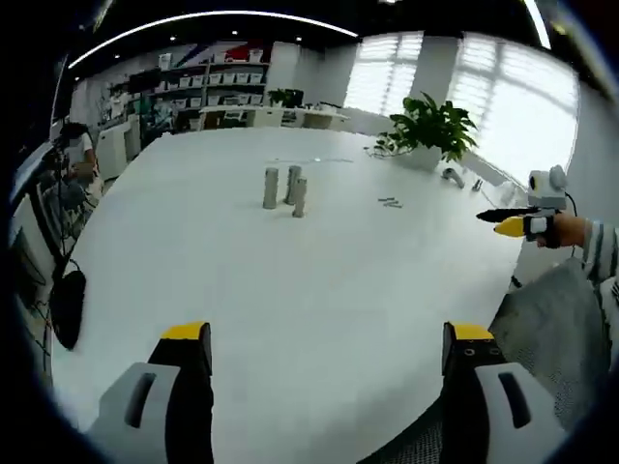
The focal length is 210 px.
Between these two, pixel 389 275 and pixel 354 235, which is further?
pixel 354 235

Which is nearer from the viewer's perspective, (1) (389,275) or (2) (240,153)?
(1) (389,275)

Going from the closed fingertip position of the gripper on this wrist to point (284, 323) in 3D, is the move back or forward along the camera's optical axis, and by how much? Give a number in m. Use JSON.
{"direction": "forward", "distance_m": 0.054}

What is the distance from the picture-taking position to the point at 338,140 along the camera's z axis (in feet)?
2.184

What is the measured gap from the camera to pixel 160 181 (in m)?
0.278

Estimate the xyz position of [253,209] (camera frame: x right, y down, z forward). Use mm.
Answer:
(-98, -38, 279)

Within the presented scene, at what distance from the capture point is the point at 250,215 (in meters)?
0.268

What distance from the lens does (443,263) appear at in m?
0.286

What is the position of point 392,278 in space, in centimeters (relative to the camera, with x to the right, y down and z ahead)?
(8.6, 5.3, 23.9)

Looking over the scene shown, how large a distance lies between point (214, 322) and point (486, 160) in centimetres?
265.5

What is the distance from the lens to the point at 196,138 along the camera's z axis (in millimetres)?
458

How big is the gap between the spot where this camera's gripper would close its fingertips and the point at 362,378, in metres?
0.076

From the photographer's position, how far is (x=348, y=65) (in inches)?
139.54

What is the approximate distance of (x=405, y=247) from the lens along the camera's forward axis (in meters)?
0.292

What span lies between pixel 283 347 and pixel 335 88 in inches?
217.63

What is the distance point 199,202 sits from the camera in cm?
26.2

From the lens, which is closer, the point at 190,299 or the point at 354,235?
the point at 190,299

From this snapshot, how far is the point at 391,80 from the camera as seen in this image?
2.740 meters

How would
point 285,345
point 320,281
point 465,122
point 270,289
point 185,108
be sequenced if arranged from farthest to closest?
1. point 185,108
2. point 465,122
3. point 320,281
4. point 270,289
5. point 285,345

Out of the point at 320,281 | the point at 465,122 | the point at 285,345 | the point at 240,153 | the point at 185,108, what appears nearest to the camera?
the point at 285,345

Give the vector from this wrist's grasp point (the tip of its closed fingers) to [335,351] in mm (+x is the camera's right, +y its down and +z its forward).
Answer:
(7, 43, 44)

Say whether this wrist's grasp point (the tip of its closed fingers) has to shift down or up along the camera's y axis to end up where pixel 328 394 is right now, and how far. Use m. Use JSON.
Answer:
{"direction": "down", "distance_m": 0.069}

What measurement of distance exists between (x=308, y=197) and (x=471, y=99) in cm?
277.9

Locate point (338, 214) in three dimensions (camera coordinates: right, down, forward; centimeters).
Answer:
(2.5, -3.4, 31.7)

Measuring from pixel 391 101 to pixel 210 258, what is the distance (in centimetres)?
385.7

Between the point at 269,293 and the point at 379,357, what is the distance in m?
0.122

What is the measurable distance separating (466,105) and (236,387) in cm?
298.7
